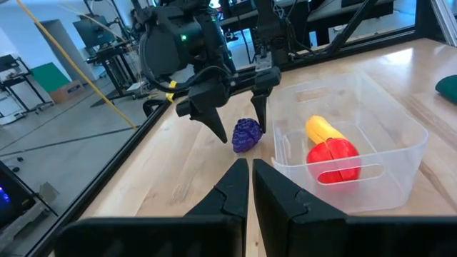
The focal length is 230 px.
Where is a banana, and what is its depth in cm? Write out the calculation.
Location: (319, 129)
Opposite edges: (314, 143), (331, 124)
Size in pixels = √((331 - 314)² + (143 - 124)²) = 25 px
Actual size ≈ 3.5 cm
Depth = focal length · actual size / size in pixels = 230 · 3.5 / 25 = 32.2 cm
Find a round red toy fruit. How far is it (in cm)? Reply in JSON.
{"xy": [337, 148], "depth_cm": 25.1}
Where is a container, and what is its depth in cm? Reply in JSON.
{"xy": [345, 97], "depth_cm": 38.4}
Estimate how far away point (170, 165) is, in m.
0.420
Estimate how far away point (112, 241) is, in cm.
3.6
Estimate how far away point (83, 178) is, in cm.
214.3
